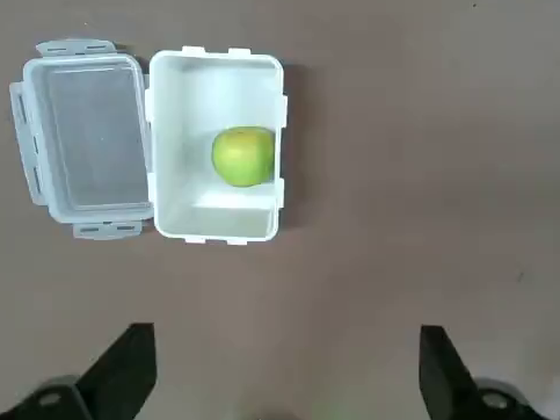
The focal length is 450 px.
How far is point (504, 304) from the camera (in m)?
0.684
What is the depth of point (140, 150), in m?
0.626
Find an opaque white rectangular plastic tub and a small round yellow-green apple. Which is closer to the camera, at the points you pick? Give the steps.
Opaque white rectangular plastic tub: pixel (210, 94), depth ≈ 60.6 cm
Small round yellow-green apple: pixel (245, 156), depth ≈ 51.9 cm
Depths: 51.9 < 60.6
Closer to the camera: small round yellow-green apple
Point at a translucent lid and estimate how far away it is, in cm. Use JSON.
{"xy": [85, 136], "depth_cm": 61.9}
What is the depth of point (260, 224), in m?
0.593
